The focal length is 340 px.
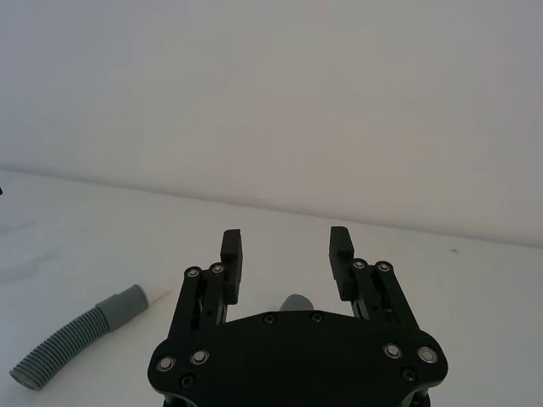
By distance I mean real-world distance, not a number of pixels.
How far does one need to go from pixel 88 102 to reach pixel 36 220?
184mm

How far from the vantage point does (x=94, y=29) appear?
0.415 meters

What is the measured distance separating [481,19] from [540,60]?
72mm

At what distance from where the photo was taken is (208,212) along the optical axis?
469mm

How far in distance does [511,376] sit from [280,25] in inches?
15.37

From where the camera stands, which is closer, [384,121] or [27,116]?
[384,121]

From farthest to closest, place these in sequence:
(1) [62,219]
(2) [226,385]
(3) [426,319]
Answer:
(1) [62,219] → (3) [426,319] → (2) [226,385]

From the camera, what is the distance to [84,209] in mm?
466

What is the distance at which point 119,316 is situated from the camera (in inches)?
11.32

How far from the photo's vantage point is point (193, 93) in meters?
0.434

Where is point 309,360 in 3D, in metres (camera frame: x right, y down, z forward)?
(0.012, 0.048, 0.103)

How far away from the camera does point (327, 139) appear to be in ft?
1.396

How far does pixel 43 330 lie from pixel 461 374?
362 millimetres

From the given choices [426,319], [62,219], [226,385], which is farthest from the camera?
[62,219]

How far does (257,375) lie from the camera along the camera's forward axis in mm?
99

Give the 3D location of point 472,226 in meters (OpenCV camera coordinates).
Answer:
(0.275, 0.032, 0.457)

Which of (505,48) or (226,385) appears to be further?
(505,48)

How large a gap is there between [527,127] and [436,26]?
149mm

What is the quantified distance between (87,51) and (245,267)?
352 millimetres

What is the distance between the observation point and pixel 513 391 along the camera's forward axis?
268 millimetres

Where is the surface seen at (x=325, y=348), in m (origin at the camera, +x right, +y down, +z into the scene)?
(0.017, 0.046, 0.107)

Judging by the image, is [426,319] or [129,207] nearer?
[426,319]

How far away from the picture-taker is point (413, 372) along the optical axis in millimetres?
100
